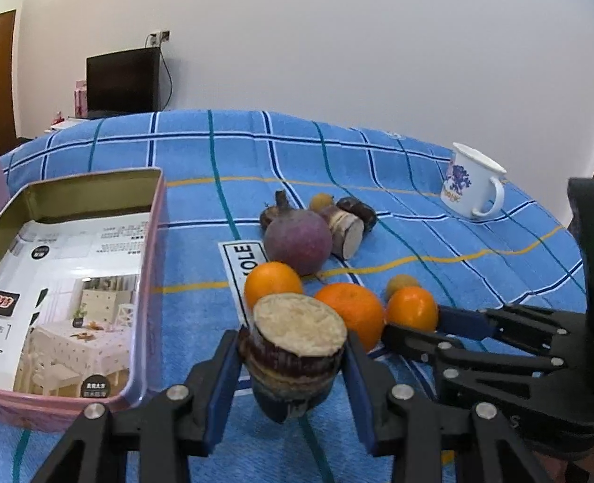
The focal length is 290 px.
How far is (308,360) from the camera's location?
88 mm

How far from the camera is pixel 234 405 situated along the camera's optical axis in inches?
4.87

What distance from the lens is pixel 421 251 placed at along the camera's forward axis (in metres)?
0.266

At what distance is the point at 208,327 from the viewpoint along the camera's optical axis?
0.161 metres

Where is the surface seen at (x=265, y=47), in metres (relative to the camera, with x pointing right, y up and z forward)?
(-0.149, 0.969, 1.190)

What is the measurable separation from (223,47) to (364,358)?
1.632 meters

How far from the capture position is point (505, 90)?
90.1cm

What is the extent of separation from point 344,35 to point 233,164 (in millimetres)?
1151

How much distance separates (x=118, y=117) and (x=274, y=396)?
0.390 meters

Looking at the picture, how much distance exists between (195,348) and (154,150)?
0.260 metres

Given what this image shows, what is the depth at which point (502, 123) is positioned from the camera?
98.2 cm

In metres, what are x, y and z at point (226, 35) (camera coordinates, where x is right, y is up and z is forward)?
(-0.360, 1.101, 1.200)

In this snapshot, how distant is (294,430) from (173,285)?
0.123m

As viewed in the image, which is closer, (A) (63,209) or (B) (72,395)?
(B) (72,395)

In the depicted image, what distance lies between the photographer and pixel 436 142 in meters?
1.158

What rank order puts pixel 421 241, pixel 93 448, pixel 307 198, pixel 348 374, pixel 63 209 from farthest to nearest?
1. pixel 307 198
2. pixel 421 241
3. pixel 63 209
4. pixel 348 374
5. pixel 93 448

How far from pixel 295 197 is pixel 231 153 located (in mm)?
106

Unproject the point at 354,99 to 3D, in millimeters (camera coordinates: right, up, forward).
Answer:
(267, 661, 1196)

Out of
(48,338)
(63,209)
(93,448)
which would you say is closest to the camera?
(93,448)

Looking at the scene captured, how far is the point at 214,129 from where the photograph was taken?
0.344 metres

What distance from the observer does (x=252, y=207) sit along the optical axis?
28.2 cm

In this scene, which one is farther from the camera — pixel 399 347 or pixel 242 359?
pixel 399 347

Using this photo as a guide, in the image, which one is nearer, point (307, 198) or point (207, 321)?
point (207, 321)
